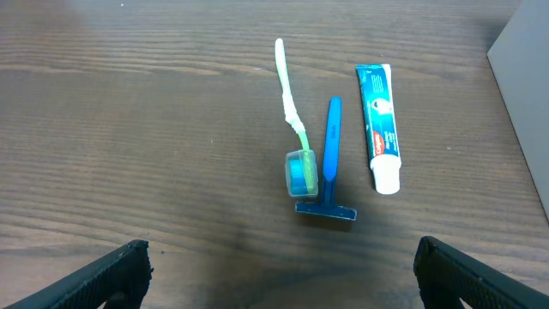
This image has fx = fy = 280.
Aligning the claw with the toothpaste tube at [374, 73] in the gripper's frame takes 9 cm to the right and 3 cm up.
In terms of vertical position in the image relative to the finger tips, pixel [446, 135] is further up.
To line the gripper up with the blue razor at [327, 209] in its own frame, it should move 4 cm to the right and 5 cm down.
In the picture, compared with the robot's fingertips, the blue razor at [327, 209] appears higher.
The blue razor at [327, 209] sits 11 cm from the gripper's fingertips.
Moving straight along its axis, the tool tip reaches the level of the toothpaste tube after 19 cm.
